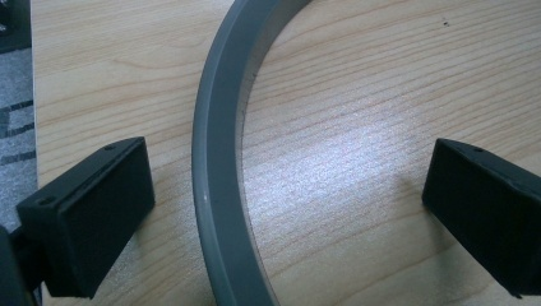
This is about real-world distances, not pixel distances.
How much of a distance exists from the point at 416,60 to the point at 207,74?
0.092 meters

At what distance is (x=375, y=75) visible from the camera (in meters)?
0.117

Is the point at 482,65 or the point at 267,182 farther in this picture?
the point at 482,65

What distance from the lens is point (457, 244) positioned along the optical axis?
0.091m

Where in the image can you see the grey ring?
(220, 158)

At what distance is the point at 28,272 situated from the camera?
0.166 ft

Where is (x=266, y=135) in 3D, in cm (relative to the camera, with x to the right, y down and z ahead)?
(-0.2, -0.7, 10.5)

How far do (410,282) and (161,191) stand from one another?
87mm

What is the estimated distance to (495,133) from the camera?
0.107m

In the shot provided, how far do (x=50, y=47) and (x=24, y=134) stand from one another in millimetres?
907

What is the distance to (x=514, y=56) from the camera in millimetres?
123

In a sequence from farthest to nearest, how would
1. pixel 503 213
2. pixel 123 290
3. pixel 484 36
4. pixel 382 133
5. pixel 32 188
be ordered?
1. pixel 32 188
2. pixel 484 36
3. pixel 382 133
4. pixel 123 290
5. pixel 503 213

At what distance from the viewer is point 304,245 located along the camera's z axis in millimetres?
90

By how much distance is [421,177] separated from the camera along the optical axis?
100mm

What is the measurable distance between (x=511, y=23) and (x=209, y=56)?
14.3cm

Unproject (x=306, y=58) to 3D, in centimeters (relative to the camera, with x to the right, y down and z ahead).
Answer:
(1.6, -4.1, 12.0)

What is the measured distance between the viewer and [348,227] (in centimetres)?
9.3

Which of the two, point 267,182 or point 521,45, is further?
point 521,45
